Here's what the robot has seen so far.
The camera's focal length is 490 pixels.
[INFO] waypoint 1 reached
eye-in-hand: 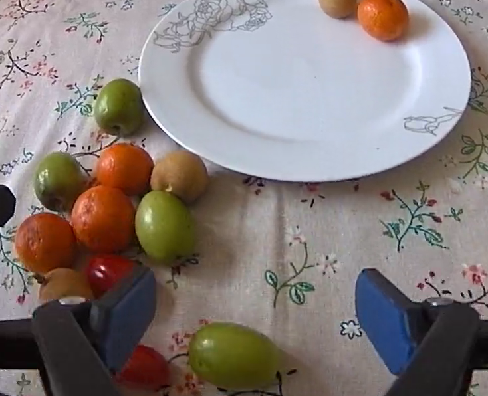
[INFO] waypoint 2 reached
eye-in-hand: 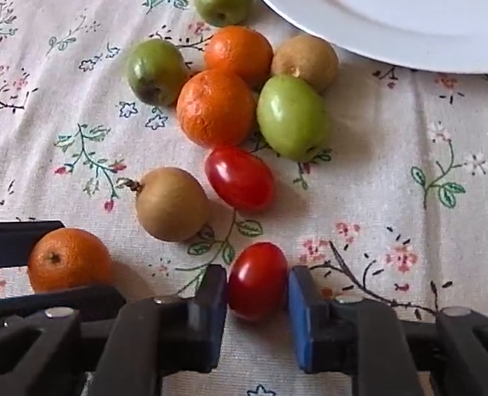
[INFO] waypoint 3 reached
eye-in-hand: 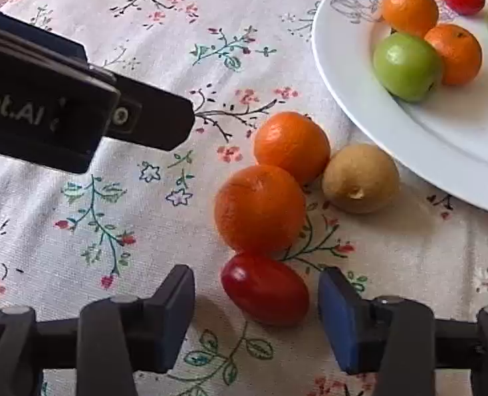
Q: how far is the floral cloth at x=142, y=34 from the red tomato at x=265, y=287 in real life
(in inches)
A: 7.0 in or so.
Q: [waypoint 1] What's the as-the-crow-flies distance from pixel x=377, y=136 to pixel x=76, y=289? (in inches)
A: Straight line: 6.6 in.
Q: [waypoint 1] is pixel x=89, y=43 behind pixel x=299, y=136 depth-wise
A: yes
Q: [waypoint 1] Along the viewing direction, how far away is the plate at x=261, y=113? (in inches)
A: Close to 10.8 in.
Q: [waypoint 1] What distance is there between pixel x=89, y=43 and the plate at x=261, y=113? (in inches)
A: My estimate is 6.2 in.
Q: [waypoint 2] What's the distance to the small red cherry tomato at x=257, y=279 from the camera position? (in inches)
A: The camera is 5.5 in from the small red cherry tomato at x=257, y=279.
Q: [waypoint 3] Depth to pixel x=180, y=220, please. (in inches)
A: Looks like 7.6 in.
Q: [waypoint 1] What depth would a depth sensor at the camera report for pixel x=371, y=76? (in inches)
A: Its depth is about 11.3 in.
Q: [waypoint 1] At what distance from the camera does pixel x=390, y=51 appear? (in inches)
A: Around 11.7 in.
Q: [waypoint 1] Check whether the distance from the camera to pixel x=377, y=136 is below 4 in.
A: no
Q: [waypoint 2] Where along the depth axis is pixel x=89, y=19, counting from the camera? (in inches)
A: Roughly 10.7 in from the viewpoint.
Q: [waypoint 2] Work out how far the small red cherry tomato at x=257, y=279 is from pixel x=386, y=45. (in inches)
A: My estimate is 4.9 in.
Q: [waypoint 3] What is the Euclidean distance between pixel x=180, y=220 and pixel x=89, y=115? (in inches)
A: About 3.8 in, straight-line.
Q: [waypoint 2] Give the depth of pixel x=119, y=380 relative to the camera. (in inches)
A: Roughly 2.7 in from the viewpoint.
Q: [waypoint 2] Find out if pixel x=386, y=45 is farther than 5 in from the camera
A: yes
